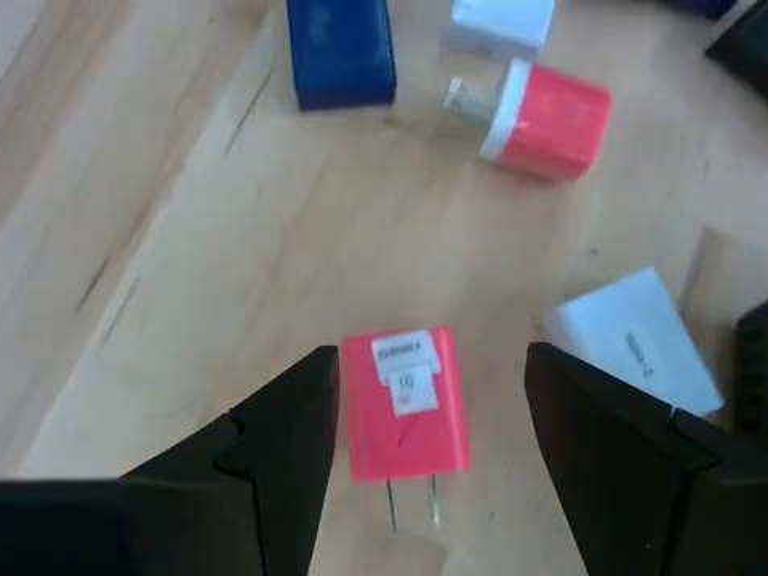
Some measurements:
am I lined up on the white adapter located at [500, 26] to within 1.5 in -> No
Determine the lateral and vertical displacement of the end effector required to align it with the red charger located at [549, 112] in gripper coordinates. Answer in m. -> Right 0.037 m and up 0.050 m
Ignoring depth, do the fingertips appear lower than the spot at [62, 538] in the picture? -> No
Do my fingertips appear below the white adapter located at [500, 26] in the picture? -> Yes
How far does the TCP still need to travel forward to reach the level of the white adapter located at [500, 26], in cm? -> Roughly 10.5 cm
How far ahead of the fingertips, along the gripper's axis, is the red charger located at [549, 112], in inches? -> Roughly 2.9 in
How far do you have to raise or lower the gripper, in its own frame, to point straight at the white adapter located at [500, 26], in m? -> Up 0.078 m
